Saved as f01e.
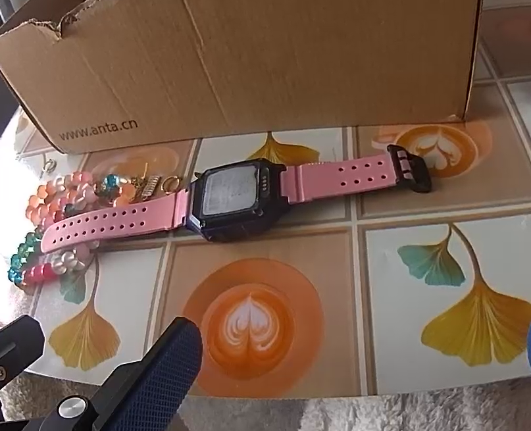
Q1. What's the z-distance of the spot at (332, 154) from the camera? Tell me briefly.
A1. 222 mm or so.

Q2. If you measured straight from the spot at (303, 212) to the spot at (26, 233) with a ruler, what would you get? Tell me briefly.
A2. Around 218 mm, point to point.

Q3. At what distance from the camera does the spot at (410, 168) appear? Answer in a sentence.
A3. It's 187 mm away.

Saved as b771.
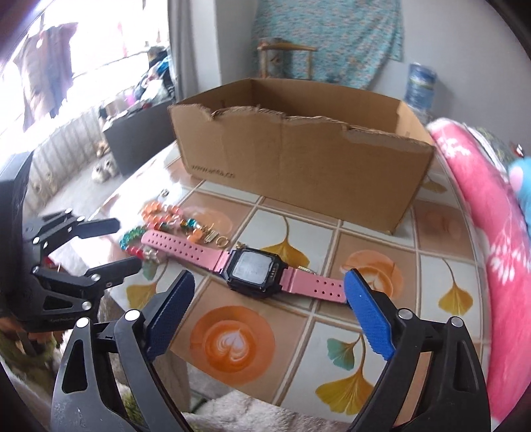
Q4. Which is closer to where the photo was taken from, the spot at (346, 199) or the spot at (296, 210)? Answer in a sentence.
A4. The spot at (346, 199) is nearer the lens.

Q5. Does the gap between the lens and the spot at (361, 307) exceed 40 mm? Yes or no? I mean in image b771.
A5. yes

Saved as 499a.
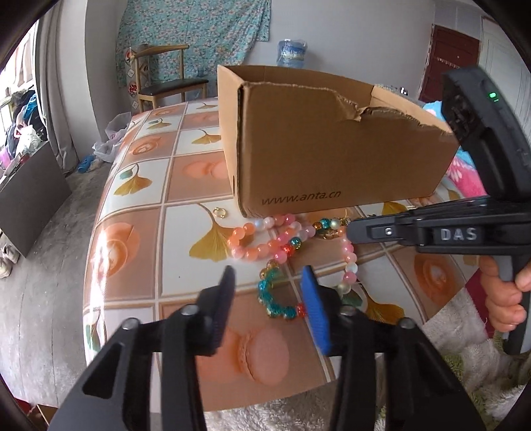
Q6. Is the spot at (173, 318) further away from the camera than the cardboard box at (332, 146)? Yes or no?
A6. no

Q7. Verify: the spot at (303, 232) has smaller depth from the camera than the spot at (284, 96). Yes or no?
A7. no

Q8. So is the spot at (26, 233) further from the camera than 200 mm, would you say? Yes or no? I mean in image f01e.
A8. yes

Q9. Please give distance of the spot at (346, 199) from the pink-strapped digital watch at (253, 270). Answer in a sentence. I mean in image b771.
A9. The distance is about 125 mm.

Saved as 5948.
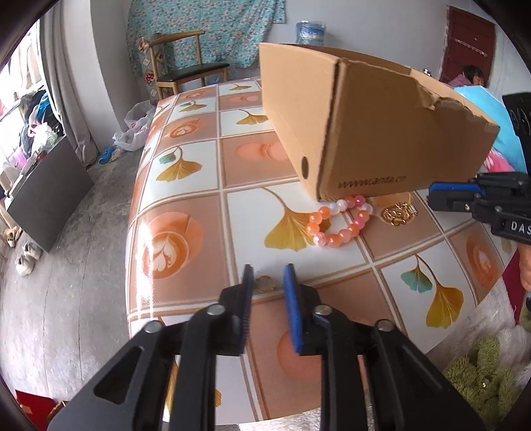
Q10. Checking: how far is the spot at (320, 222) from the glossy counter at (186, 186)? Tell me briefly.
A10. Close to 118 mm.

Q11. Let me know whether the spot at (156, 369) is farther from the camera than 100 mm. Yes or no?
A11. no

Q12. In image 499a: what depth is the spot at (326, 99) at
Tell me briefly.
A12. Around 102 mm.

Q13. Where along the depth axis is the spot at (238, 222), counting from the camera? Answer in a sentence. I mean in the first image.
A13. Its depth is about 200 mm.

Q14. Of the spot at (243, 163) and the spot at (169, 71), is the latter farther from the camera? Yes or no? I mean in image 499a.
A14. yes

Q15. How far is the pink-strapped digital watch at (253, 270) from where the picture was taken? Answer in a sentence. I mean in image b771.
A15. I'd estimate 187 mm.

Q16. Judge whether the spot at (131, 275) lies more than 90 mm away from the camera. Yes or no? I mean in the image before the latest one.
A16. yes

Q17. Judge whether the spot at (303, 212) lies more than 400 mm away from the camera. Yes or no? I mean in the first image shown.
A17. no

